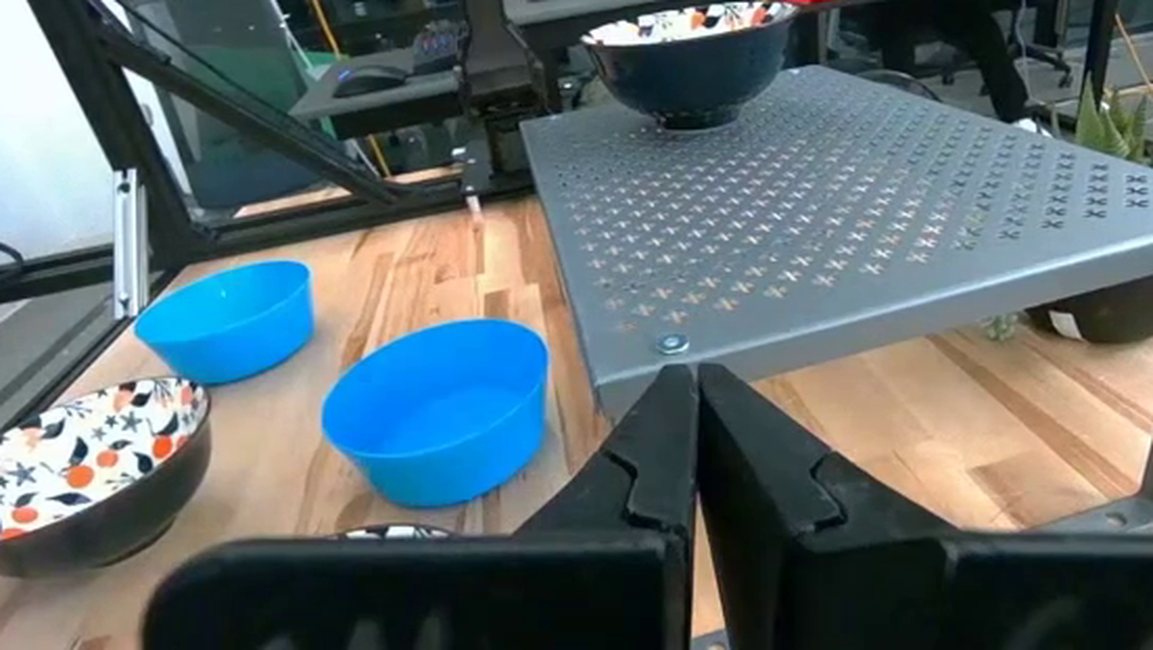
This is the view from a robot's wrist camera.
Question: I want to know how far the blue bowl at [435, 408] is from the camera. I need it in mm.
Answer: 410 millimeters

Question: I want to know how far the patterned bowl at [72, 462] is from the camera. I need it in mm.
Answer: 373 millimeters

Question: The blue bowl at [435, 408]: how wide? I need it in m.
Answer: 0.112 meters

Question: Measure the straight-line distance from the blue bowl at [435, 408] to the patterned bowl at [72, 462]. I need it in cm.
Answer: 19.7 centimeters

